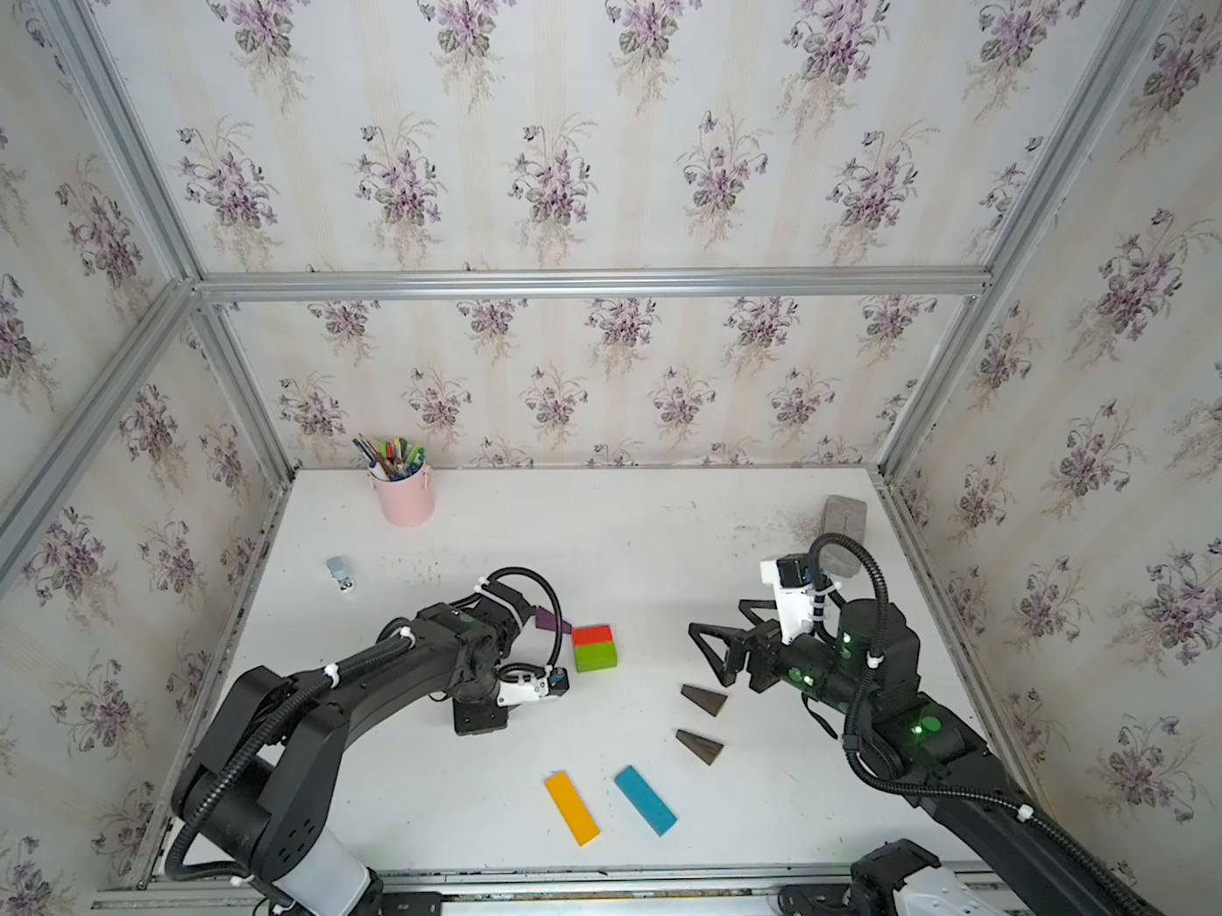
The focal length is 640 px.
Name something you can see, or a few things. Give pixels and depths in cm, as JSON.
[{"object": "green cube block", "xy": [590, 658], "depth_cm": 95.4}, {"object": "yellow rectangular block", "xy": [568, 802], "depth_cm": 83.7}, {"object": "blue rectangular block", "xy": [652, 811], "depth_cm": 82.7}, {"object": "red cube block", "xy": [586, 636], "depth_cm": 97.1}, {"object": "pink pen holder cup", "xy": [406, 502], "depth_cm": 109.9}, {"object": "coloured pens in cup", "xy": [396, 461], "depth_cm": 107.2}]
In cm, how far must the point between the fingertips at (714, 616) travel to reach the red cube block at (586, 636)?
26.2
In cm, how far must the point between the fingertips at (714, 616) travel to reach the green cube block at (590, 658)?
25.3
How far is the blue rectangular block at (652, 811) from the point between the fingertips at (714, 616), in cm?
27.7
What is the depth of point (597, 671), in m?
0.959
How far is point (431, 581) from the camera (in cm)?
105.4
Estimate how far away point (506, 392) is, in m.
1.142
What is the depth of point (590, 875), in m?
0.800
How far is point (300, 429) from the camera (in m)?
1.180
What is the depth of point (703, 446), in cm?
123.9
